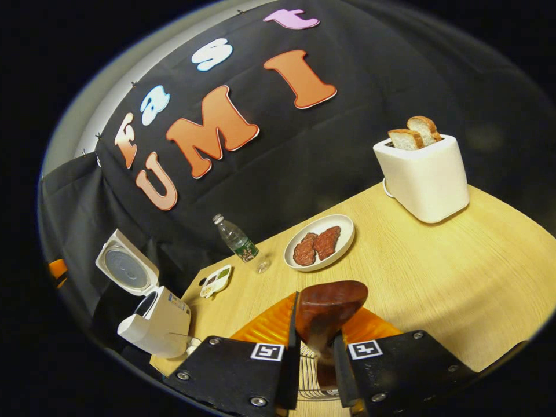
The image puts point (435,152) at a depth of 18.5 cm.
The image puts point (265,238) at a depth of 84.0 cm.
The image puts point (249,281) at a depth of 54.1 cm.
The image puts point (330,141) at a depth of 58.5 cm.
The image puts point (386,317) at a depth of 18.4 cm.
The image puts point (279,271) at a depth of 49.0 cm.
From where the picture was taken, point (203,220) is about 87.5 cm away.
